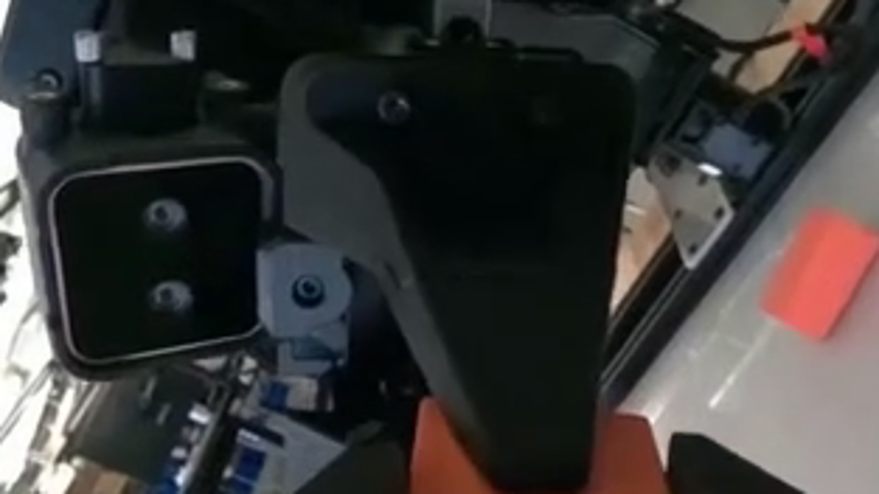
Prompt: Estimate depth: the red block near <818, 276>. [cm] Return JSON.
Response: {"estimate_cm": 45.6}

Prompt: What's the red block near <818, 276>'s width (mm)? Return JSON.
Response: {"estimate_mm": 38}

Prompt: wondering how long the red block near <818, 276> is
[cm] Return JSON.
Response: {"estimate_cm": 5.9}

